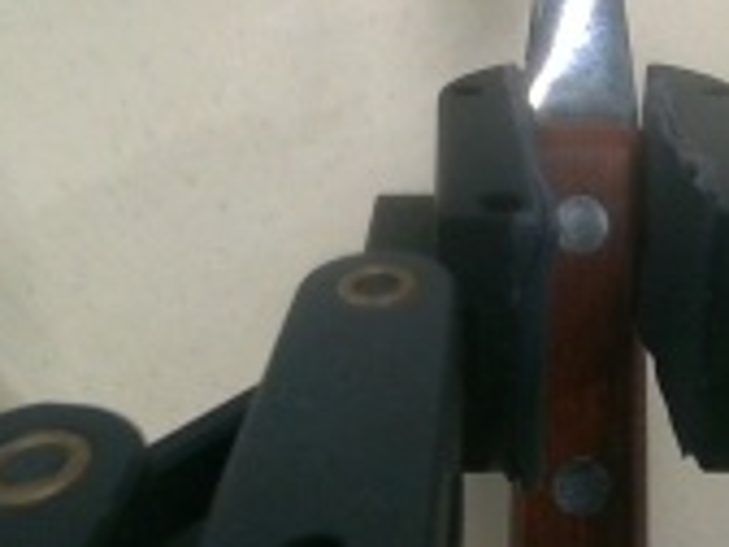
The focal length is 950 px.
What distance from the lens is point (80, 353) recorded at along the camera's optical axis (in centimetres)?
12.5

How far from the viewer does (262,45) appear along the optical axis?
132 mm

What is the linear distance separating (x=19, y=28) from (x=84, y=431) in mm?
78

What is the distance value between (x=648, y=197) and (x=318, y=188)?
0.049 meters

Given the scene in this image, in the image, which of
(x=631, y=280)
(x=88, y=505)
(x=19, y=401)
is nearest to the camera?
(x=88, y=505)

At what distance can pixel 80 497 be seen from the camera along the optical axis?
6.6 cm

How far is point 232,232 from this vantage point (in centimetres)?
12.8

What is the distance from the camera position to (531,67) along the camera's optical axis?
10.5cm

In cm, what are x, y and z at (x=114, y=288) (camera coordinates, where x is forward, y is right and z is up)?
(12.6, -3.1, -0.2)

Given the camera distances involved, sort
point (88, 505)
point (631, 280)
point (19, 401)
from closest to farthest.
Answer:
point (88, 505), point (631, 280), point (19, 401)

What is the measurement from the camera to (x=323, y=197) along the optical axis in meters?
0.129

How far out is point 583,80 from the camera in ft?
0.337

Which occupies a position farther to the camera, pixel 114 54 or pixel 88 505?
pixel 114 54

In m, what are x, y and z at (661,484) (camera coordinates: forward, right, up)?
(0.126, 0.041, -0.029)

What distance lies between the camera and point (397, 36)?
0.436 ft

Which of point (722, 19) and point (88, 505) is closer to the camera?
point (88, 505)

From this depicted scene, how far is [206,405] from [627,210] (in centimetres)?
5.9

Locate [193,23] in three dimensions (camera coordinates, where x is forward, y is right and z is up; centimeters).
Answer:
(13.2, -2.3, 3.4)

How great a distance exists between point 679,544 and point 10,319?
0.091 meters

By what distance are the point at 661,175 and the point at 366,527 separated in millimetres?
52

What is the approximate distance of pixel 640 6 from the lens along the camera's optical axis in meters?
0.135

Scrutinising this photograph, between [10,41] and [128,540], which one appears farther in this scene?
[10,41]

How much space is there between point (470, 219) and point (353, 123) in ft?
0.168
